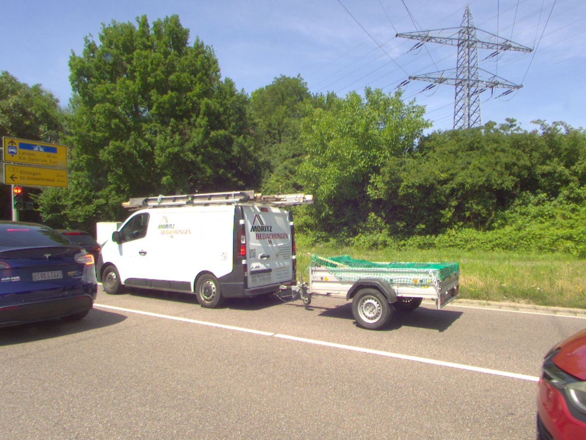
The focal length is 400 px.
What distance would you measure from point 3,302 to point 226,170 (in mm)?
21333

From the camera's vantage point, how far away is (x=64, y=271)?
5.87 m

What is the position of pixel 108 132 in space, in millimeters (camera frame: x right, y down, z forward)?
(-10652, -4856, 23965)

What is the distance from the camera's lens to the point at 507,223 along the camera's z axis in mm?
17145

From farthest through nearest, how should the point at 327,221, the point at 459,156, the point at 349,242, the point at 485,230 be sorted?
the point at 327,221, the point at 349,242, the point at 459,156, the point at 485,230

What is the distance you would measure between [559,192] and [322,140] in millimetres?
11245

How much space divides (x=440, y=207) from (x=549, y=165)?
16.7 ft

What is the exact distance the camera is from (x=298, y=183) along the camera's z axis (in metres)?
25.8

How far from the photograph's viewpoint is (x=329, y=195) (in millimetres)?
20266

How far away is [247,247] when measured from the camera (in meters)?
7.49

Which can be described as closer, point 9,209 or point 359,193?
point 359,193

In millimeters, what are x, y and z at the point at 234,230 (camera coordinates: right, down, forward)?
(-1057, 189, 7426)

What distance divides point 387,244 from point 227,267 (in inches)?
487

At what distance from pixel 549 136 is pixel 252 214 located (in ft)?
51.9

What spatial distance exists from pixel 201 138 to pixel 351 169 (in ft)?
30.8

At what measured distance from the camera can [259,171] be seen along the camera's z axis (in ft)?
92.7

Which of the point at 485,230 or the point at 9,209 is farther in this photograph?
the point at 9,209

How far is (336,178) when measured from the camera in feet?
62.4

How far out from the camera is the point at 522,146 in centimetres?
1787

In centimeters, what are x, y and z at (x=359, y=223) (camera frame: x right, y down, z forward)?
(328, 19, 1976)

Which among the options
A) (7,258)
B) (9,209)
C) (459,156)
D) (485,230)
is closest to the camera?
(7,258)

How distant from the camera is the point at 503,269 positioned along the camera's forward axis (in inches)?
368

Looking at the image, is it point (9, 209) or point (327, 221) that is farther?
point (9, 209)
